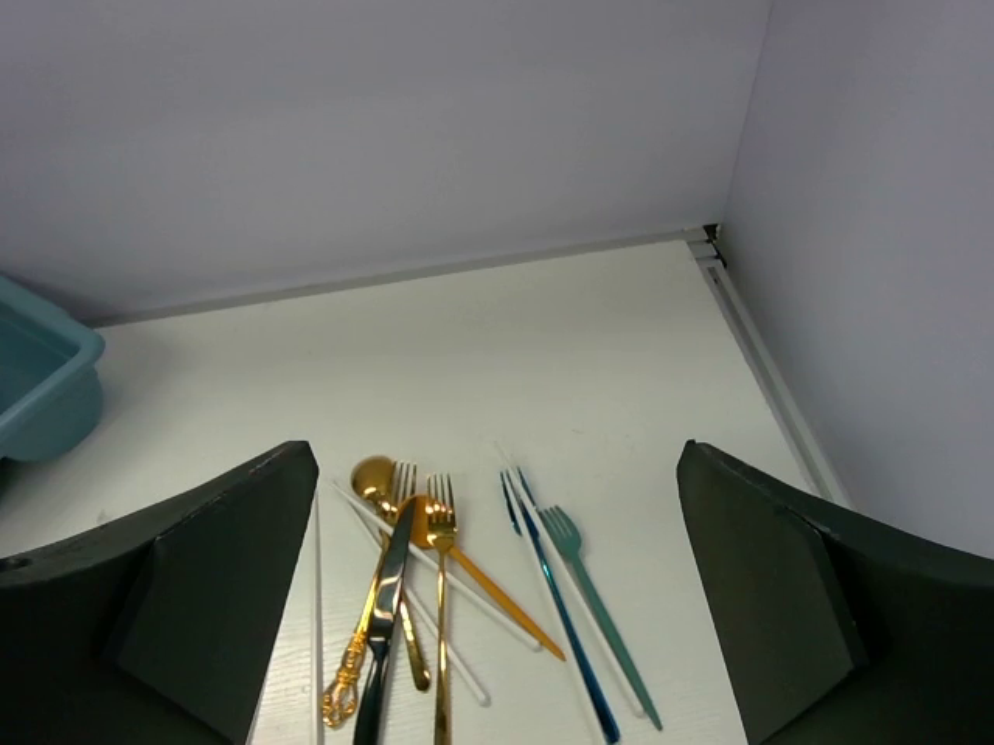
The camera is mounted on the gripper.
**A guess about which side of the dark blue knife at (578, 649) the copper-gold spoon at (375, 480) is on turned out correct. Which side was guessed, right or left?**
left

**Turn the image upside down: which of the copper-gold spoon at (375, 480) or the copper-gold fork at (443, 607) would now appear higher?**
the copper-gold fork

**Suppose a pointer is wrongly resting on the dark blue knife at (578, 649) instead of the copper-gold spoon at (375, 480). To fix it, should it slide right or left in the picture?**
left

